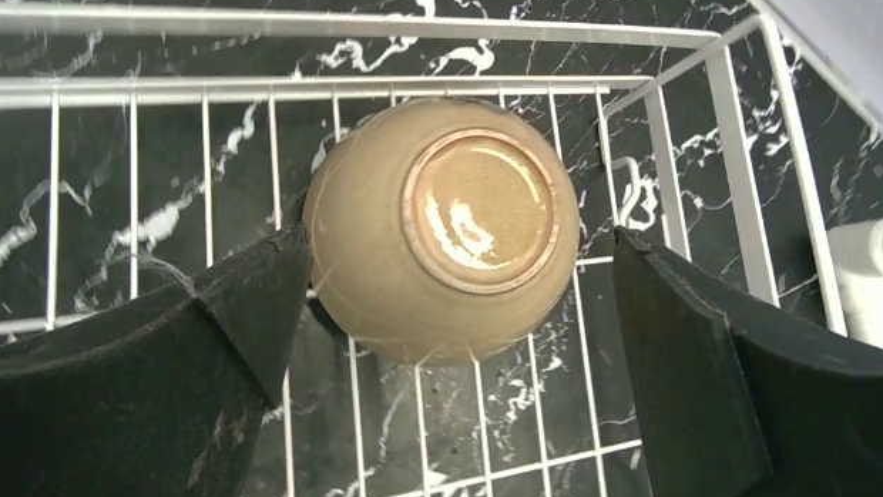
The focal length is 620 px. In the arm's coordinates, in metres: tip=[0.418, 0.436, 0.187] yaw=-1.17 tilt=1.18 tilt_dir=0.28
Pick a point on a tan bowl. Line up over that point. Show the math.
Tan bowl: pixel (440, 204)
Going straight down, the gripper lands at: (418, 268)
Gap right in the image ≈ 0.006 m
Gap up in the image ≈ 0.020 m
Image right, in the arm's axes = (cos(yaw), sin(yaw)) = (cos(-1.17), sin(-1.17)) = (0.390, -0.921)
Image up, in the arm's axes = (-sin(yaw), cos(yaw)) = (0.921, 0.390)
Move = gap right × image right + gap up × image up = 0.006 × (0.390, -0.921) + 0.020 × (0.921, 0.390) = (0.021, 0.002) m
Target = tip + move = (0.418, 0.436) + (0.021, 0.002) = (0.439, 0.438) m
Length of the move = √(0.021² + 0.002²) = 0.021 m
Lined up before the move (within 0.02 m)? 0.021 ≥ 0.02, so no
